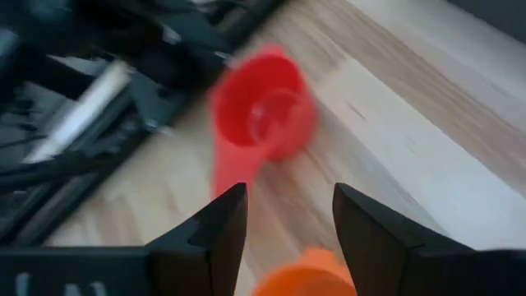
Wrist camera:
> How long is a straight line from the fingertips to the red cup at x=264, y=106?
15.3 cm
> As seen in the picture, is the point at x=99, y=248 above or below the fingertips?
below
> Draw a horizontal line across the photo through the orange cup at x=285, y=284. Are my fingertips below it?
no
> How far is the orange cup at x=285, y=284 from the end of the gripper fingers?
9.0 cm
